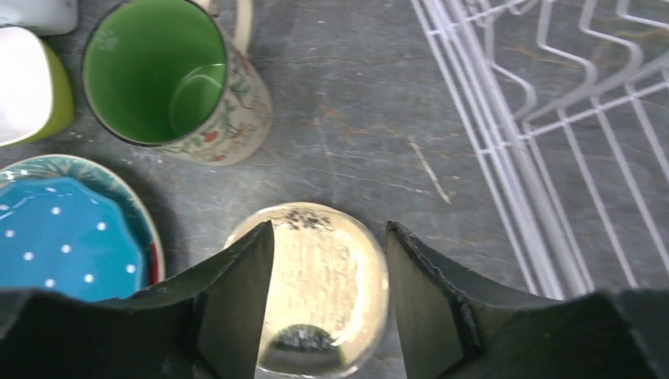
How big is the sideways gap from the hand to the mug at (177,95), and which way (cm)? 14.3 cm to the left
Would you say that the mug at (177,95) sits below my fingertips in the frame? no
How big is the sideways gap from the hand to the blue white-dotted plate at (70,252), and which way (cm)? 23.4 cm to the left
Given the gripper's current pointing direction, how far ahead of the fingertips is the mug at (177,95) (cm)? roughly 18.8 cm
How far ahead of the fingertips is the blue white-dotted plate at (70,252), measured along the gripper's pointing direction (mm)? roughly 67 mm
